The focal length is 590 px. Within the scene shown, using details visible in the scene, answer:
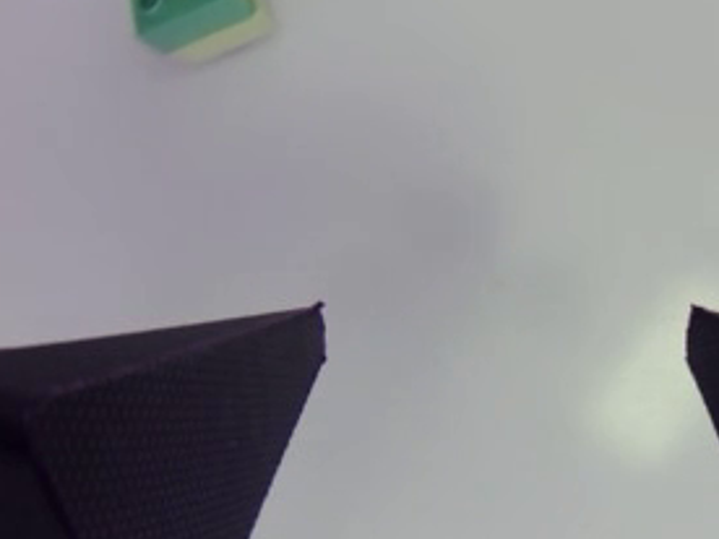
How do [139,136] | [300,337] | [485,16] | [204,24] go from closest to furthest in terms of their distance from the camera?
[300,337]
[204,24]
[485,16]
[139,136]

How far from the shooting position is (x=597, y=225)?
0.177m

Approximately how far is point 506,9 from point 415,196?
0.068 metres

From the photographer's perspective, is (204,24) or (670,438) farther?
(670,438)

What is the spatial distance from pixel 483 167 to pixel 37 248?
17.0cm

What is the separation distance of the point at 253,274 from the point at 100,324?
0.217ft

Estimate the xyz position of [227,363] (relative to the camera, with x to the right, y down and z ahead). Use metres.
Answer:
(-0.018, 0.013, 0.080)

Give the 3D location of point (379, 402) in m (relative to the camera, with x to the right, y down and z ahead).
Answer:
(0.005, 0.044, 0.193)

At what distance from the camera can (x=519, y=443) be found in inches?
7.40

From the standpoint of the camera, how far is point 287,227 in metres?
0.192

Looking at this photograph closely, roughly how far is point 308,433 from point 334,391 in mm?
18

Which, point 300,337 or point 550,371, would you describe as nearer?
point 300,337

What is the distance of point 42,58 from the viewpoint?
201mm

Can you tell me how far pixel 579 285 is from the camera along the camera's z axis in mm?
180

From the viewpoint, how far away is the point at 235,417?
8.2 centimetres

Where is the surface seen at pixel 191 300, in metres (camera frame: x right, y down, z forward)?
(-0.058, 0.012, 0.199)

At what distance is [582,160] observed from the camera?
0.577 feet

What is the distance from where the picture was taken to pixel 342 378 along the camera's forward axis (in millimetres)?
194

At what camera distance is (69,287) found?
0.206m

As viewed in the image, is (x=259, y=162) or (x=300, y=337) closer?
(x=300, y=337)

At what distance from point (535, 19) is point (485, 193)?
0.060 meters

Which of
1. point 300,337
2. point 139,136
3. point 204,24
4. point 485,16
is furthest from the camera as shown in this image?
point 139,136

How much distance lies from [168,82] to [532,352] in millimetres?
153
